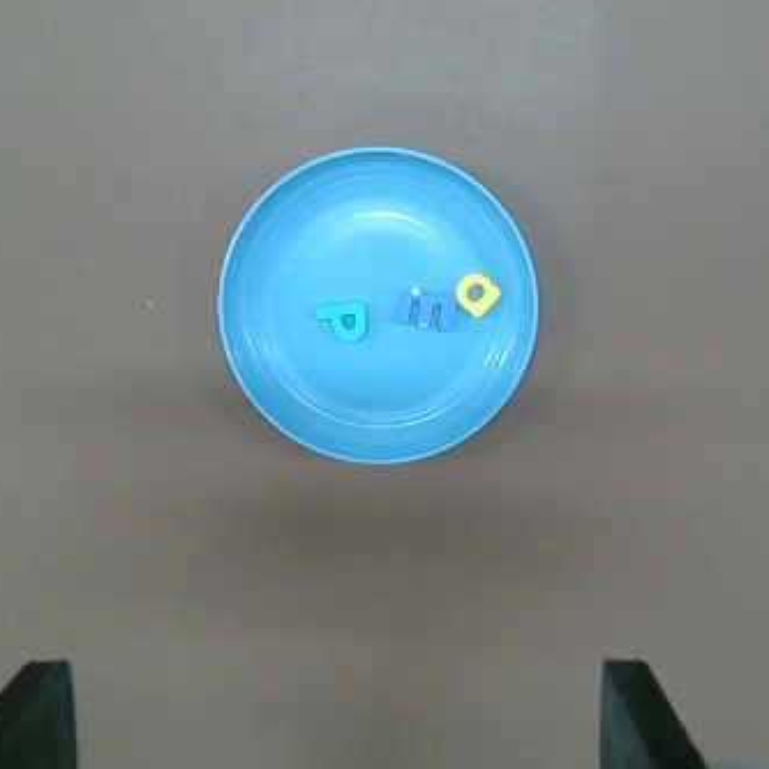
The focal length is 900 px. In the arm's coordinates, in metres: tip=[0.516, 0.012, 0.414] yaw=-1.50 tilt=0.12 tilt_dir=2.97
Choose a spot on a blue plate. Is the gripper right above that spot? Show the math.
Blue plate: at (377, 275)
Where the gripper would land: (399, 309)
Error right in the picture ≈ -0.014 m
Error up in the picture ≈ 0.021 m
Picture right, in the arm's axes = (cos(yaw), sin(yaw)) = (cos(-1.50), sin(-1.50)) = (0.071, -0.997)
Picture up, in the arm's axes = (-sin(yaw), cos(yaw)) = (0.997, 0.071)
Move = error right × picture right + error up × picture up = -0.014 × (0.071, -0.997) + 0.021 × (0.997, 0.071) = (0.020, 0.015) m
Goal = tip + move = (0.516, 0.012) + (0.020, 0.015) = (0.536, 0.027) m
Length of the move = √(0.020² + 0.015²) = 0.025 m
Lined up (within 0.02 m)? 0.025 ≥ 0.02, so no
